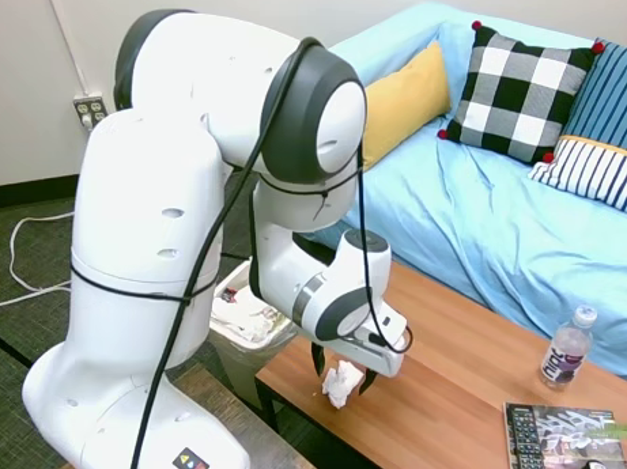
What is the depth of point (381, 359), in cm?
90.3
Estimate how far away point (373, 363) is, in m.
0.919
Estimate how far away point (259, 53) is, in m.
0.391
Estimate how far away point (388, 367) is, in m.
0.906
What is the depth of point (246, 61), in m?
0.390
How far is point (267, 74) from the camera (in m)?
0.384
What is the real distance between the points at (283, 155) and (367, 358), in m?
0.576
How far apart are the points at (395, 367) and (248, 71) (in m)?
0.608
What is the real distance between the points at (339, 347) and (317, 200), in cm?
42.5
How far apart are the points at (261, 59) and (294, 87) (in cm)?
3.9
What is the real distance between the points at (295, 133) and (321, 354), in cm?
64.8
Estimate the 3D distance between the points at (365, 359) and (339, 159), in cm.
56.4
